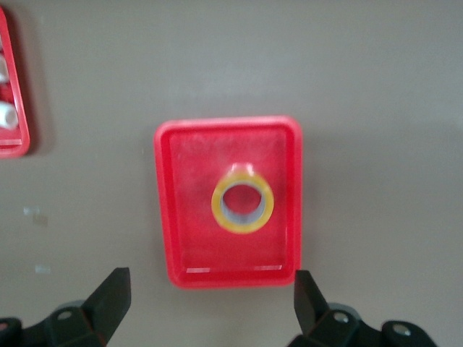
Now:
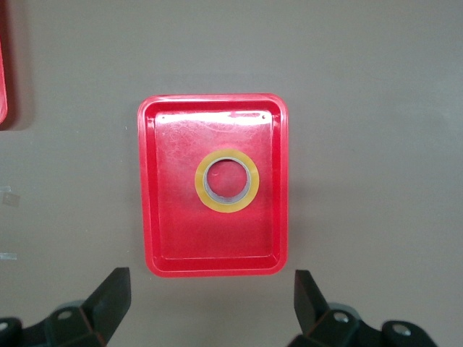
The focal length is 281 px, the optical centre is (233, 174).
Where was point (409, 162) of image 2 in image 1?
[422, 178]
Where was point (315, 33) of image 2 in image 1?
[330, 51]
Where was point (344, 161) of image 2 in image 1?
[358, 178]
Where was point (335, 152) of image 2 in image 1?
[348, 170]
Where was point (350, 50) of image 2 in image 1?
[366, 67]
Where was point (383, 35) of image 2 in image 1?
[402, 50]
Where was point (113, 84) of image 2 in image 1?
[128, 109]
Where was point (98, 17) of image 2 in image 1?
[109, 42]
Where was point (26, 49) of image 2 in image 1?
[42, 77]
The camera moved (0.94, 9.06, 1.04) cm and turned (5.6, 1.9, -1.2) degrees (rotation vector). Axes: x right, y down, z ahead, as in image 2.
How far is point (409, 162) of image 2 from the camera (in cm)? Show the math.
In image 1: (422, 178)
Lens distortion: small
Without the rotation = (422, 178) rotated by (-5.6, -1.9, 1.2) degrees = (410, 209)
Shift in y = 209 − 162 = 47 px
Pixels from centre = 209 − 174 = 35 px
Depth = (focal length × move down − pixels from centre × move ahead) ÷ shift = (281 × 9.06 − 35 × 1.04) ÷ 47 = (2545.86 − 36.4) ÷ 47 = 2509.46 ÷ 47 = 53.4 cm
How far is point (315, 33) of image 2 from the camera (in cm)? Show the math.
In image 1: (330, 51)
Lens distortion: small
Without the rotation = (330, 51) rotated by (-5.6, -1.9, 1.2) degrees = (319, 85)
Shift in y = 85 − 33 = 52 px
Pixels from centre = 85 − 174 = -89 px
Depth = (focal length × move down − pixels from centre × move ahead) ÷ shift = (281 × 9.06 − (-89) × 1.04) ÷ 52 = (2545.86 − (-92.56)) ÷ 52 = 2638.42 ÷ 52 = 50.7 cm
